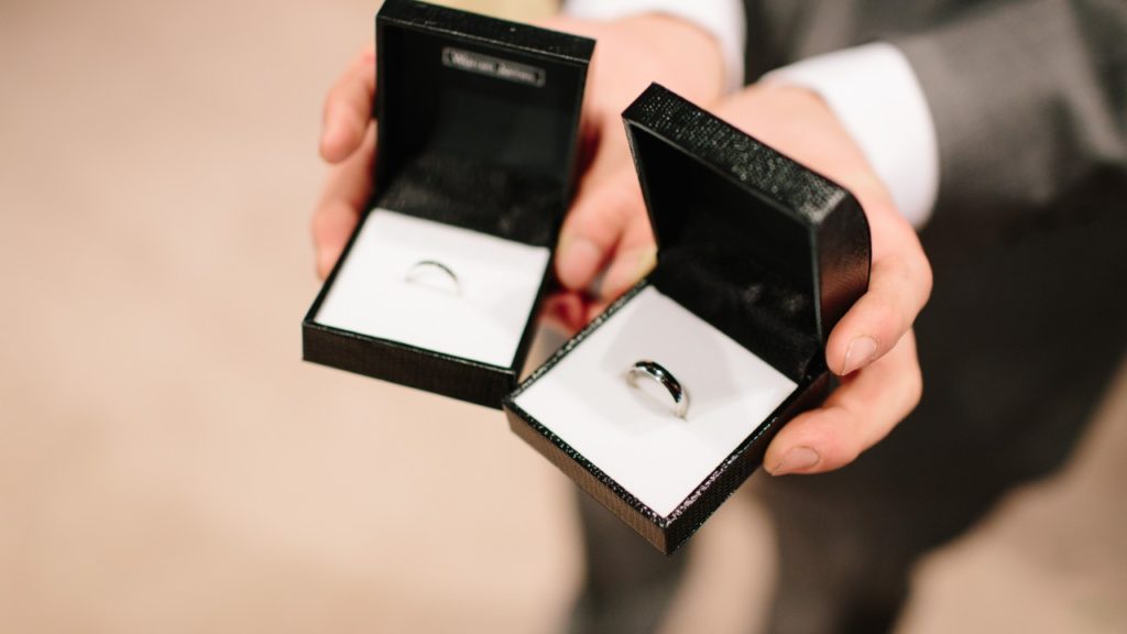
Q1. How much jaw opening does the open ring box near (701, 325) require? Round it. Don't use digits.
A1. Six centimetres

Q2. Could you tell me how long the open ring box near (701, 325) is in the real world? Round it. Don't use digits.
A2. Eleven centimetres

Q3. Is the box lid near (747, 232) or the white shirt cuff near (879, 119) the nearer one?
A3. The box lid

